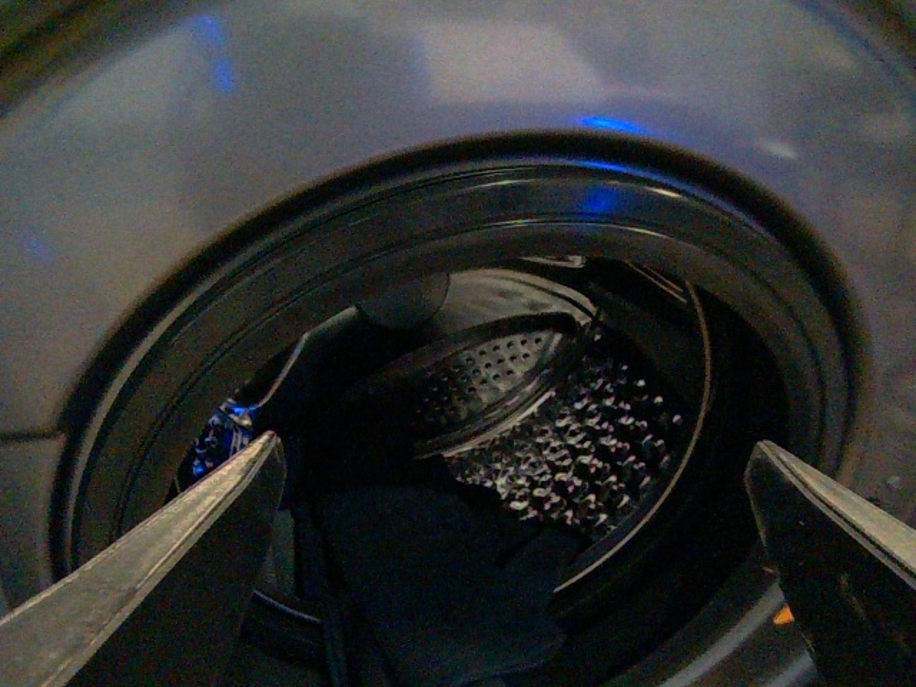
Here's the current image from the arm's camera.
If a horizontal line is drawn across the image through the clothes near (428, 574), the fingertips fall above it.
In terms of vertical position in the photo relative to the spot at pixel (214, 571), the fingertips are further up.
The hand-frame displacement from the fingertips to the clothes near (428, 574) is 34 mm left, 329 mm down and 237 mm forward.
